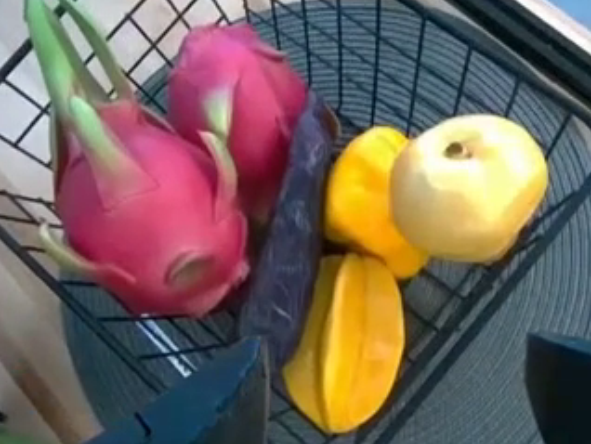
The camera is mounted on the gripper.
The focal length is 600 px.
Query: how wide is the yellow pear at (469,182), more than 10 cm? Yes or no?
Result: No
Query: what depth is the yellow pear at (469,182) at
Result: Estimated at 27.2 cm.
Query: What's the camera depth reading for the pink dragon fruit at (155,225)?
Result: Its depth is about 28.7 cm.
